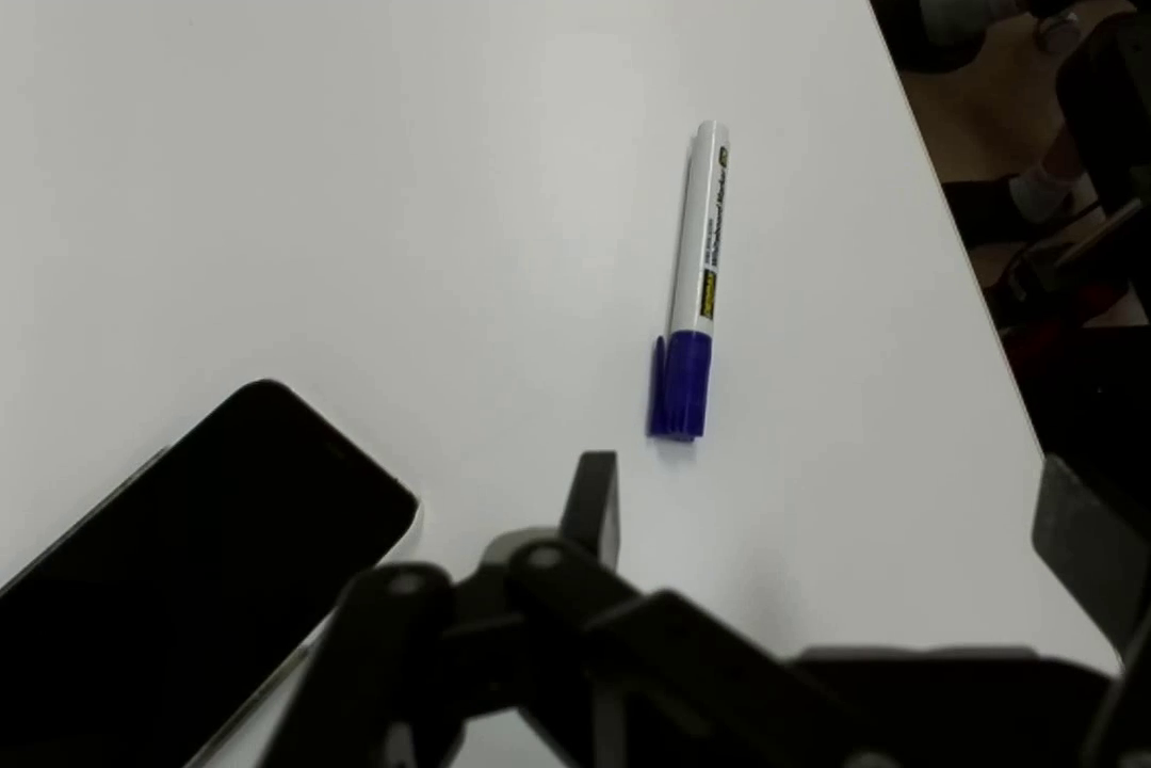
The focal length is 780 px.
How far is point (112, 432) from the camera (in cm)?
24.6
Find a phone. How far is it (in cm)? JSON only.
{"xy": [163, 611], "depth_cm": 22.7}
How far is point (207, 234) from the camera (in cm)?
27.3
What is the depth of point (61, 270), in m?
0.259
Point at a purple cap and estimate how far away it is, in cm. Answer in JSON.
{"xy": [679, 366], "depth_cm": 27.6}
